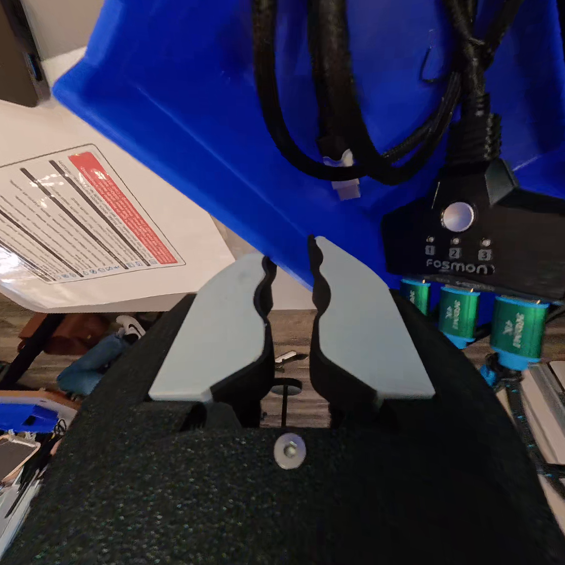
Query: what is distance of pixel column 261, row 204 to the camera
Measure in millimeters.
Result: 128 millimeters
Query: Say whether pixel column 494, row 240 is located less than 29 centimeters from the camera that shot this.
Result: yes
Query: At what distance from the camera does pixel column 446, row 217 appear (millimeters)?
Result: 142 millimeters
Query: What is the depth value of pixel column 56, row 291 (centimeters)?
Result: 33.5 centimeters
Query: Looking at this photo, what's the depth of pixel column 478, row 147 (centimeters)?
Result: 12.6 centimeters
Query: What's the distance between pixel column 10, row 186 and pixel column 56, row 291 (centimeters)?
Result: 15.4 centimeters
